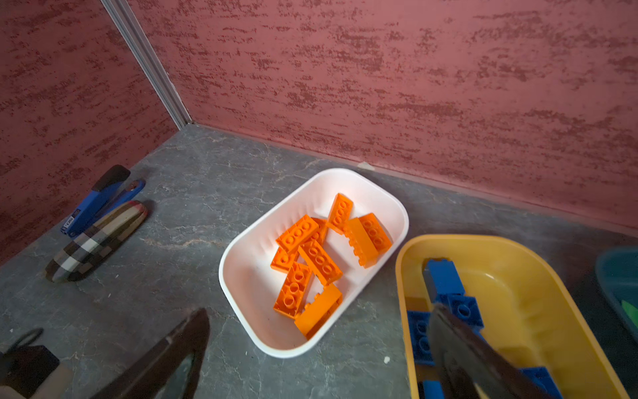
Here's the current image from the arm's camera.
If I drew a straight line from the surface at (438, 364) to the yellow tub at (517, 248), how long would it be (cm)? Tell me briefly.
25.6 cm or so.
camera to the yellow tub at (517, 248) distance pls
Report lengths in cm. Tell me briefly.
I'd say 25.9 cm.
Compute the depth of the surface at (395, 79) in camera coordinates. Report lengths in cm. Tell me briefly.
Roughly 34.7 cm.
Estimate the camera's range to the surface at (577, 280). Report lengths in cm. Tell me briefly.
Roughly 28.8 cm from the viewpoint.
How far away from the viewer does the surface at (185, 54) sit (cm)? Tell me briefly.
Its depth is about 52.0 cm.
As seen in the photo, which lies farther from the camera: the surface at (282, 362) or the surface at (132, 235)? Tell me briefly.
the surface at (132, 235)
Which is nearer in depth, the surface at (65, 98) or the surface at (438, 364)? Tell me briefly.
The closer one is the surface at (438, 364).
